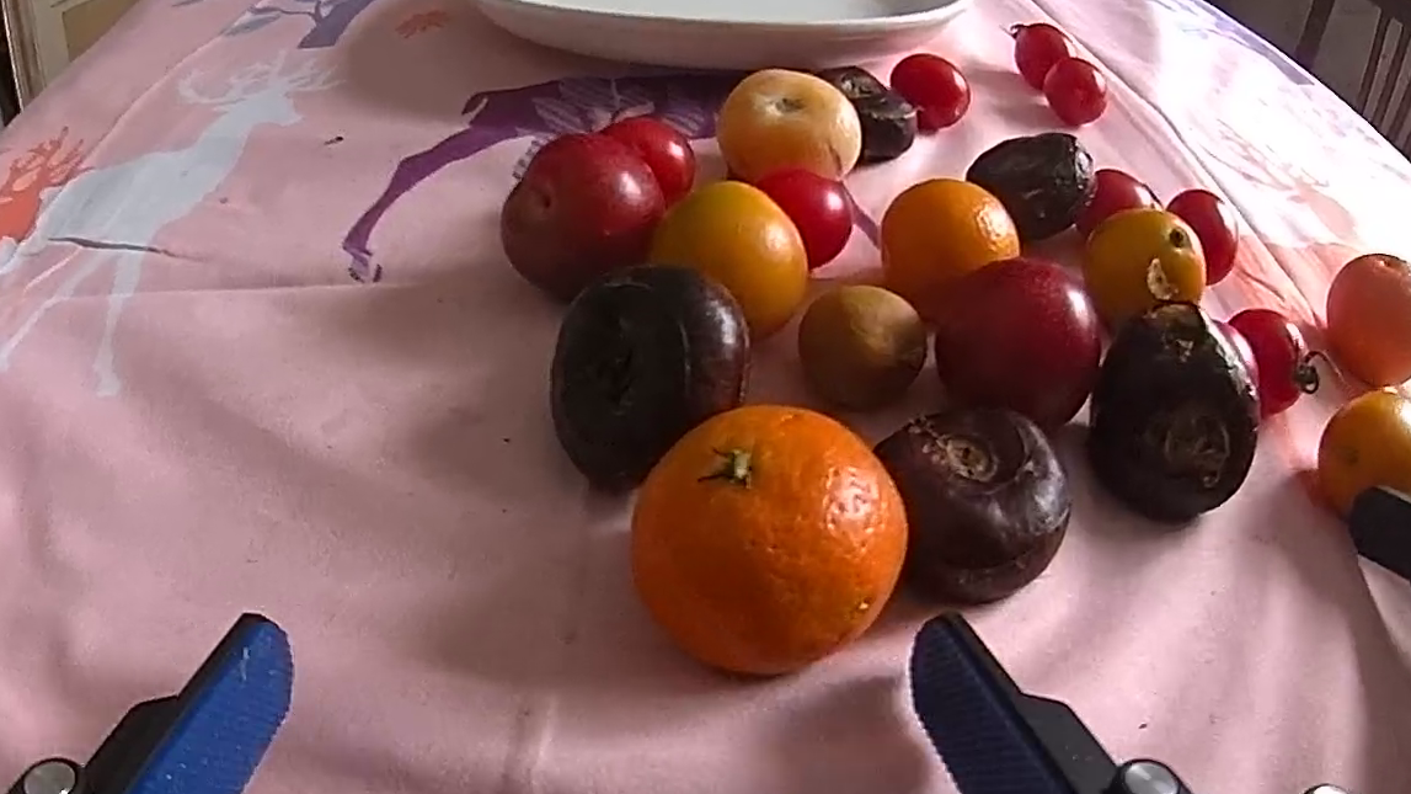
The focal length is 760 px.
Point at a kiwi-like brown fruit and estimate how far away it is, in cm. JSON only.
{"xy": [860, 347], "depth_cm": 15.3}
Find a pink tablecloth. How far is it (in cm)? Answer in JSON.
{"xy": [267, 440], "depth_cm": 16.9}
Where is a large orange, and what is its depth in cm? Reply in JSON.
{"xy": [768, 538], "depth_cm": 10.5}
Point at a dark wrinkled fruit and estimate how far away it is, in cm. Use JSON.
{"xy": [977, 501], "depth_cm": 12.3}
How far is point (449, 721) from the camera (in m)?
0.115
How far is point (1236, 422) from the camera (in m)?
0.119
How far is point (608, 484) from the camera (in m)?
0.152
